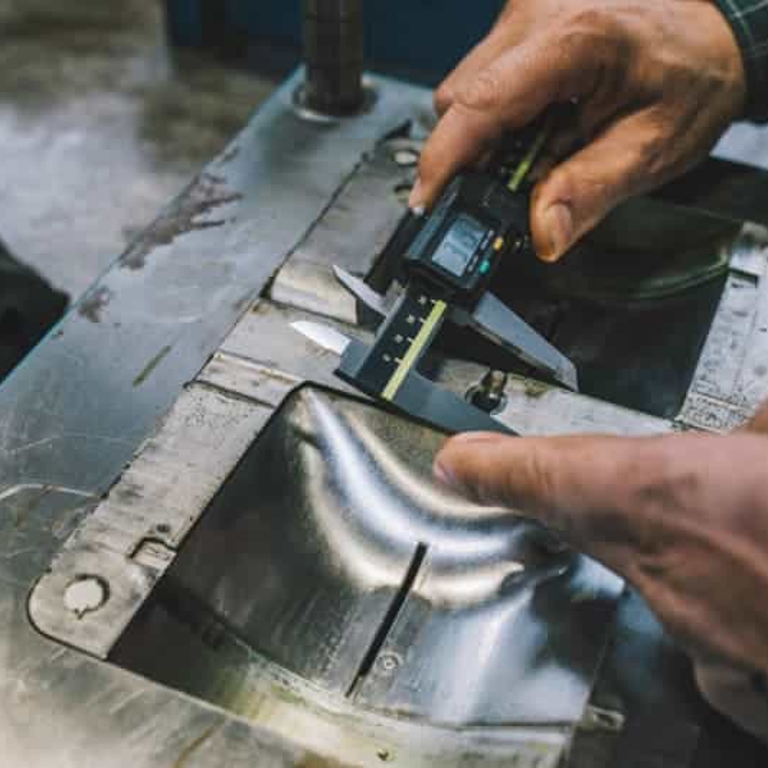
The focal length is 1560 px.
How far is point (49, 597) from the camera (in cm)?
45.9
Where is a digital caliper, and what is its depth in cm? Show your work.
Pixel: (447, 293)
Edges: (392, 402), (542, 128)
Span in pixels = √((542 − 392)² + (402 − 128)²) = 312 px
Physical span ≈ 10.5 cm
Distance from the camera = focal length × physical span ÷ span in pixels = 1560 × 10.5 ÷ 312 = 52.5 cm
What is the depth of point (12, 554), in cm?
47.0
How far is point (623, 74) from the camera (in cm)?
56.7
